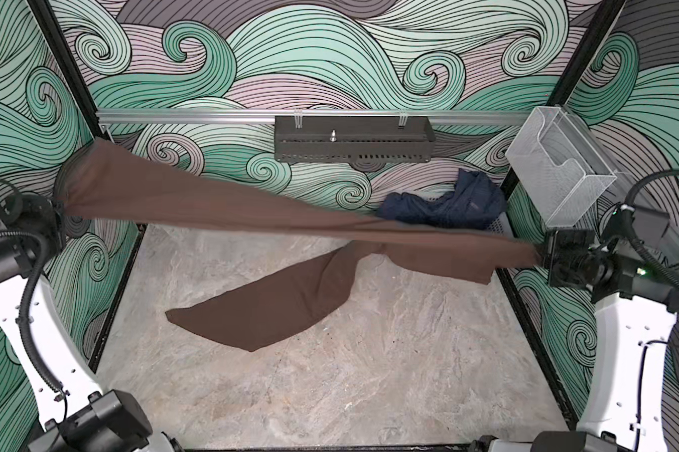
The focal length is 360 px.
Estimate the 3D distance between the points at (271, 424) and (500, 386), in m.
0.56
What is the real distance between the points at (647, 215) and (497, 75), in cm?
58.6
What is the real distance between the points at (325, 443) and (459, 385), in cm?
35.8
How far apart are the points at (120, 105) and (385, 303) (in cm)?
91.1
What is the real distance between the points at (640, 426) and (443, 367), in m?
0.55
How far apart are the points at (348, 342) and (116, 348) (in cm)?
60.7
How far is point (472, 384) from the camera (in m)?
0.90
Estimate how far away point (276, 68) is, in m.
0.91
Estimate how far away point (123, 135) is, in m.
1.04
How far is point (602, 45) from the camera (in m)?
0.83
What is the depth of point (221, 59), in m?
0.89
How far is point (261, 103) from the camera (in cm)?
98.4
